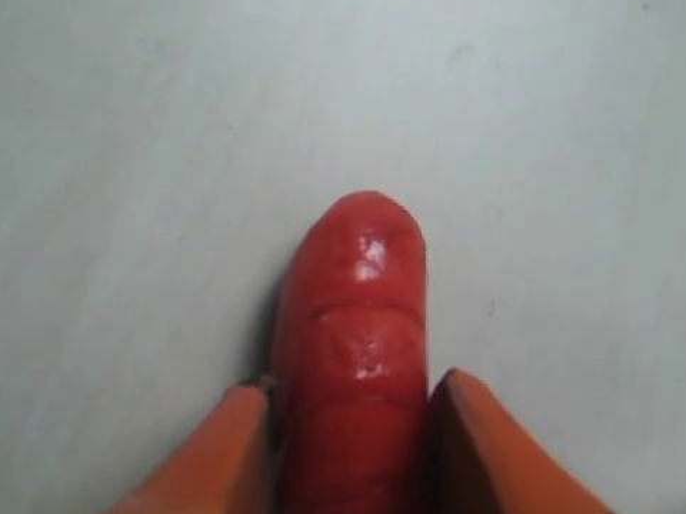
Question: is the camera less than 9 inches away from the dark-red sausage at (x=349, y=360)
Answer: Yes.

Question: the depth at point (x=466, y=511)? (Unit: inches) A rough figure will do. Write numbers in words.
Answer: Four inches.

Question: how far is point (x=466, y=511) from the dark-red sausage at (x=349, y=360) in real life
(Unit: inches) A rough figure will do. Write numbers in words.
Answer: One inch.

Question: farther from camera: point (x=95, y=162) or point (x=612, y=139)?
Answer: Point (x=612, y=139).

